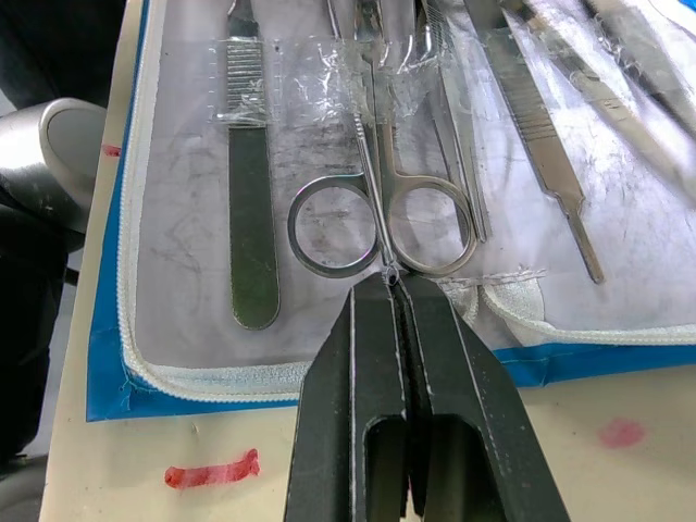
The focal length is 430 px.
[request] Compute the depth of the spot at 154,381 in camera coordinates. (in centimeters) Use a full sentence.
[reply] The distance between the lens and the spot at 154,381 is 9.0 centimeters.
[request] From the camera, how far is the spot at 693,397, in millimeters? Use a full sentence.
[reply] The camera is separated from the spot at 693,397 by 92 millimeters.
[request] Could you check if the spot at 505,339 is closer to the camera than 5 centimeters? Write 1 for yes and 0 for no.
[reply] 0
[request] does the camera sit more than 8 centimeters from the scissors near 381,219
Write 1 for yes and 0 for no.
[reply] 1
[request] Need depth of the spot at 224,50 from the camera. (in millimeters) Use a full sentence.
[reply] In this image, the depth of the spot at 224,50 is roughly 133 millimeters.
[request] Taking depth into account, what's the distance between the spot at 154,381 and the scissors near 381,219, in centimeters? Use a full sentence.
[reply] The actual distance between the spot at 154,381 and the scissors near 381,219 is close to 6.4 centimeters.
